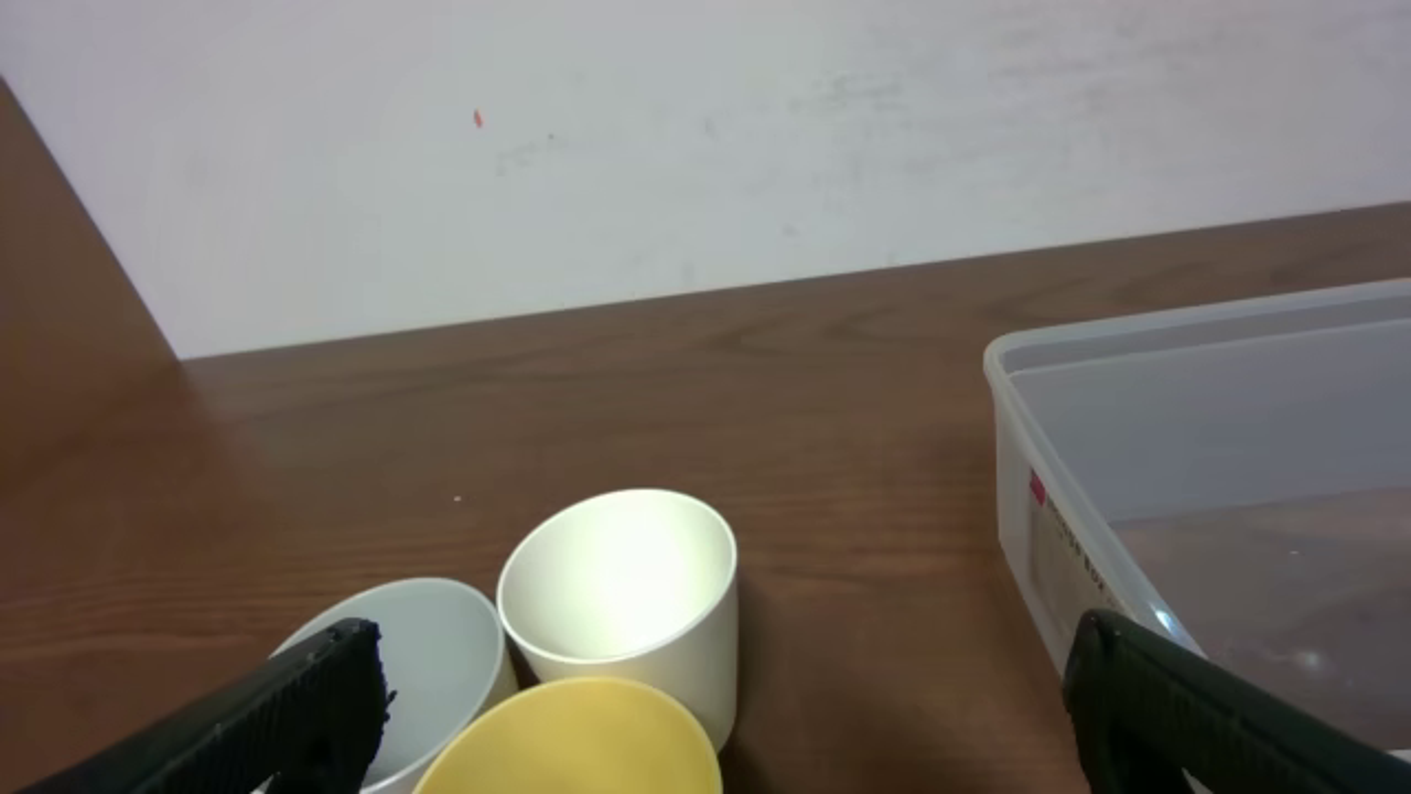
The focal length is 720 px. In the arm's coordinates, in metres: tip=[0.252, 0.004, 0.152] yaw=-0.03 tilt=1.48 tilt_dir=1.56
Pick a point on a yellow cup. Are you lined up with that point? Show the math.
Yellow cup: pixel (585, 735)
Spot straight below the gripper: below the picture
Error right in the picture ~ -0.045 m
Error up in the picture ~ 0.052 m
Picture right, in the arm's axes = (cos(yaw), sin(yaw)) = (cos(-0.03), sin(-0.03)) = (1.000, -0.030)
Picture up, in the arm's axes = (-sin(yaw), cos(yaw)) = (0.030, 1.000)
Move = error right * picture right + error up * picture up = -0.045 * (1.000, -0.030) + 0.052 * (0.030, 1.000) = (-0.043, 0.053) m
New position = tip + move = (0.252, 0.004) + (-0.043, 0.053) = (0.209, 0.057) m
Length of the move = sqrt((-0.043)**2 + 0.053**2) = 0.068 m
Lined up (within 0.02 m)? 0.068 >= 0.02, so no
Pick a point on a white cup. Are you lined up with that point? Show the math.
White cup: pixel (620, 607)
Spot straight below the gripper: below the picture
Error right in the picture ~ -0.050 m
Error up in the picture ~ 0.129 m
Picture right, in the arm's axes = (cos(yaw), sin(yaw)) = (cos(-0.03), sin(-0.03)) = (1.000, -0.030)
Picture up, in the arm's axes = (-sin(yaw), cos(yaw)) = (0.030, 1.000)
Move = error right * picture right + error up * picture up = -0.050 * (1.000, -0.030) + 0.129 * (0.030, 1.000) = (-0.046, 0.131) m
New position = tip + move = (0.252, 0.004) + (-0.046, 0.131) = (0.206, 0.135) m
Length of the move = sqrt((-0.046)**2 + 0.131**2) = 0.139 m
Lined up (within 0.02 m)? 0.139 >= 0.02, so no
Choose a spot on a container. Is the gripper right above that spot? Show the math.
Container: pixel (1202, 426)
Spot straight below the gripper: below the picture
Error right in the picture ~ 0.196 m
Error up in the picture ~ 0.190 m
Picture right, in the arm's axes = (cos(yaw), sin(yaw)) = (cos(-0.03), sin(-0.03)) = (1.000, -0.030)
Picture up, in the arm's axes = (-sin(yaw), cos(yaw)) = (0.030, 1.000)
Move = error right * picture right + error up * picture up = 0.196 * (1.000, -0.030) + 0.190 * (0.030, 1.000) = (0.202, 0.184) m
New position = tip + move = (0.252, 0.004) + (0.202, 0.184) = (0.454, 0.188) m
Length of the move = sqrt(0.202**2 + 0.184**2) = 0.273 m
Lined up (within 0.02 m)? 0.273 >= 0.02, so no
